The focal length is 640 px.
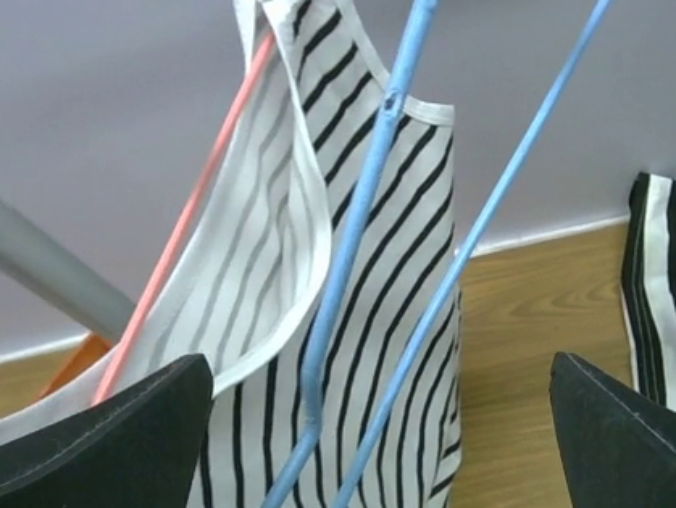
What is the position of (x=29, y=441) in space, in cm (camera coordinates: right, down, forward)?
(-4.6, 2.8, 9.8)

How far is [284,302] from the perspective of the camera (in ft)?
0.895

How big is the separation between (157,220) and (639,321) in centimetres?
40.3

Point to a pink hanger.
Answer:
[229,123]

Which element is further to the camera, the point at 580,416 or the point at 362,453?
the point at 362,453

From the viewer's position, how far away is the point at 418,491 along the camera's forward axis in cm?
36.1

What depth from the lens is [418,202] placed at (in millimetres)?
353

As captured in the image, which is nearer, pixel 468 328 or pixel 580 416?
pixel 580 416

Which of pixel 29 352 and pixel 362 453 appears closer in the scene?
pixel 362 453

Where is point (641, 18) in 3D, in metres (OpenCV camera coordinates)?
(0.191, -0.149, 0.387)

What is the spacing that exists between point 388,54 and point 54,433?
0.356 metres

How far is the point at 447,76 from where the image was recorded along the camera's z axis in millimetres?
428

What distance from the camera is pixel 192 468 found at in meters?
0.138

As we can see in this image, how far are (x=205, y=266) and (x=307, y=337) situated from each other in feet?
0.242

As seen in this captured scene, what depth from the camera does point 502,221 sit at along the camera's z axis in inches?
21.99

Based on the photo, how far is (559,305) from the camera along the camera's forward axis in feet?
1.711

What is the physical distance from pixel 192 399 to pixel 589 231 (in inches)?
19.03

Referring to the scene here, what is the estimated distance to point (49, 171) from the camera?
0.497 meters
